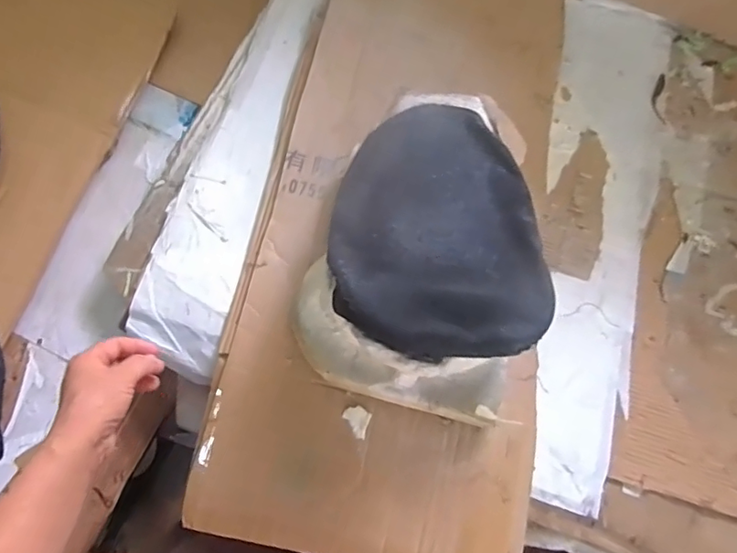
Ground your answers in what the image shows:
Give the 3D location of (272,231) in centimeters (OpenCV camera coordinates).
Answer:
(-12.2, -5.6, 69.6)

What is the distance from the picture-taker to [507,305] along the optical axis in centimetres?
53.2

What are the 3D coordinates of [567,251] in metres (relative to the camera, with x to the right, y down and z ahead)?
(0.258, -0.031, 0.757)

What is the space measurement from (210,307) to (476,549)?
412 millimetres

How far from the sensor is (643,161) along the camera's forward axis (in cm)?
83.5

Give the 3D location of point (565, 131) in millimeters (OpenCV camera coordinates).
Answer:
(278, -206, 832)

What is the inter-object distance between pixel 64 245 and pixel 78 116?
0.203 m

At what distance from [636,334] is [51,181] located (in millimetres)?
810

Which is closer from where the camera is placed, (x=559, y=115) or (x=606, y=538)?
(x=606, y=538)

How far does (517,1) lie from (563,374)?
0.551 m

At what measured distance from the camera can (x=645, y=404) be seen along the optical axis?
699mm

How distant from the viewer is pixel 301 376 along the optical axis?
64.0 centimetres

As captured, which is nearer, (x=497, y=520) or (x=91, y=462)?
(x=91, y=462)

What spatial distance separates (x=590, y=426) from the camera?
676 mm

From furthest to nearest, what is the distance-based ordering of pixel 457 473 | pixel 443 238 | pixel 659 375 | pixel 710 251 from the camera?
pixel 710 251
pixel 659 375
pixel 457 473
pixel 443 238

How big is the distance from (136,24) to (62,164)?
10.55 inches

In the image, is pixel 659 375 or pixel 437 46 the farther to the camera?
pixel 437 46

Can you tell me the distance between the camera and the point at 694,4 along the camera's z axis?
923 mm

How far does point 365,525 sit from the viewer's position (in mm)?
616

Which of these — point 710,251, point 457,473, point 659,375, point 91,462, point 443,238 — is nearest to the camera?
point 91,462

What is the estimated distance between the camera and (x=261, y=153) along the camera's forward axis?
0.757m

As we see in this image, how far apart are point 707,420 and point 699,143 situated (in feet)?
1.335

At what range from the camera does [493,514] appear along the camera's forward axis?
24.67 inches
